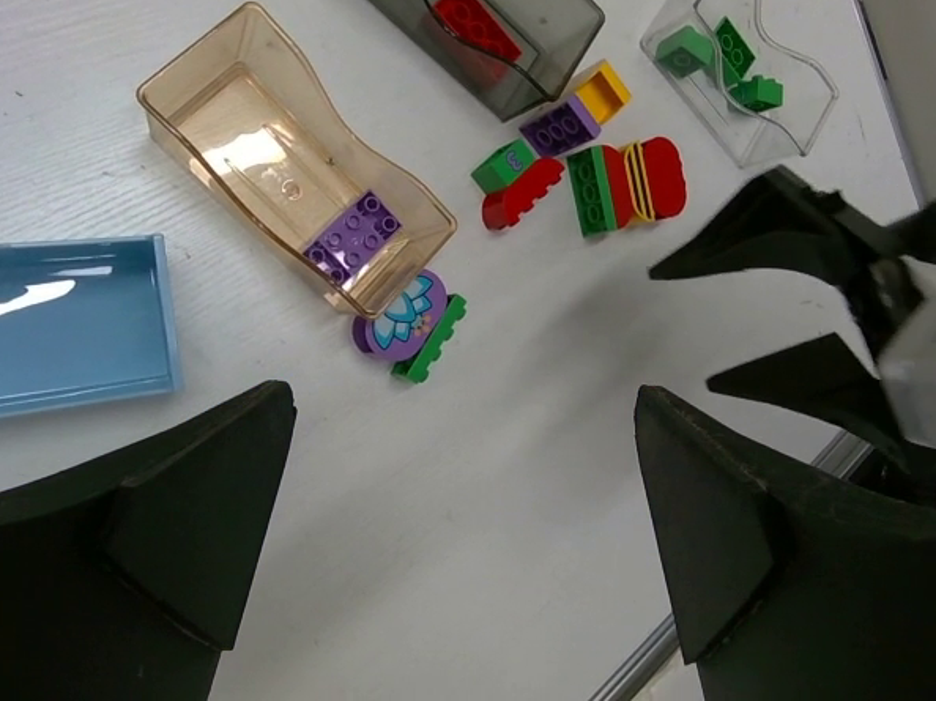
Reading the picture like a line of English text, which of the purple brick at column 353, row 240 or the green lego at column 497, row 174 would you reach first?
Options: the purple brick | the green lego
the purple brick

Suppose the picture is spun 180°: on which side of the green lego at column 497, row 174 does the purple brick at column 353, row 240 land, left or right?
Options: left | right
right

